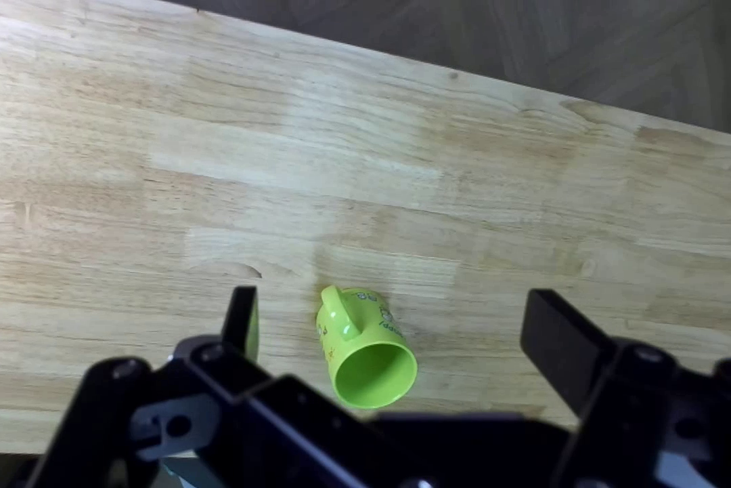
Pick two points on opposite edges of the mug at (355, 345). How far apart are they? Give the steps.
Real size ≈ 8.0 cm
Edges: (324, 355), (402, 333)
Size in pixels = sqrt((402 - 324)^2 + (355 - 333)^2) = 81 px
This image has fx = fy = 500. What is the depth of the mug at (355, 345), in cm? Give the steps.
Distance = focal length * real size / size in pixels = 500 * 8.0 / 81 = 49.4 cm
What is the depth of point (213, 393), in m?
0.103
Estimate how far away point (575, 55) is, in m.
1.169
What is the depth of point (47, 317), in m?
0.504
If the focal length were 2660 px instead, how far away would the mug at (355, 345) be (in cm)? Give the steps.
Distance = focal length * real size / size in pixels = 2660 * 8.0 / 81 = 262.7 cm
